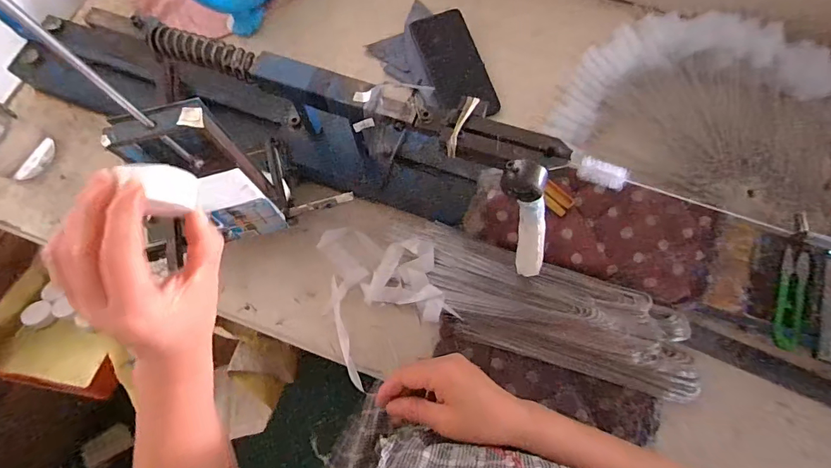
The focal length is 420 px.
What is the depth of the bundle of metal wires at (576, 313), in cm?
45.7
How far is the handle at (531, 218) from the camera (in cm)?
40.7
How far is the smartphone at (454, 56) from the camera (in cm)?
57.6
